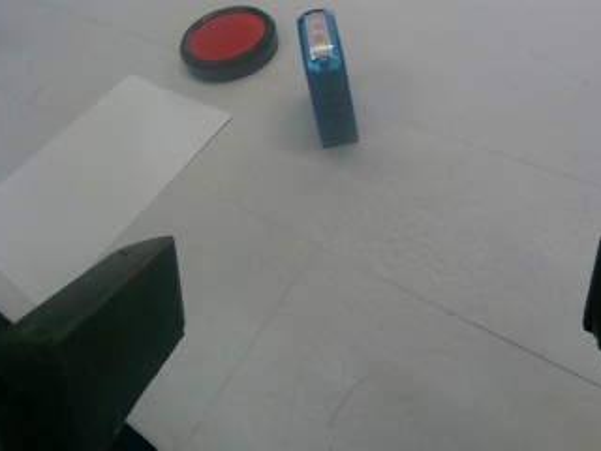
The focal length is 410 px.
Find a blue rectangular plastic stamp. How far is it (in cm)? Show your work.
Pixel: (327, 79)
Edge pixels: (308, 81), (345, 74)
Size in pixels = √((345 − 308)² + (81 − 74)²) = 38 px
Actual size ≈ 1.8 cm
Depth = focal length × actual size / size in pixels = 410 × 1.8 / 38 = 19.4 cm
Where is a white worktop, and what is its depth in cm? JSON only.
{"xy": [528, 217], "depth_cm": 19.3}
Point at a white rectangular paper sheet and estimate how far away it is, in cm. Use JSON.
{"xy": [79, 198], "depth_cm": 24.1}
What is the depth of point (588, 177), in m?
0.20
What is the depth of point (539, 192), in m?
0.20
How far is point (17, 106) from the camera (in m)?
0.30
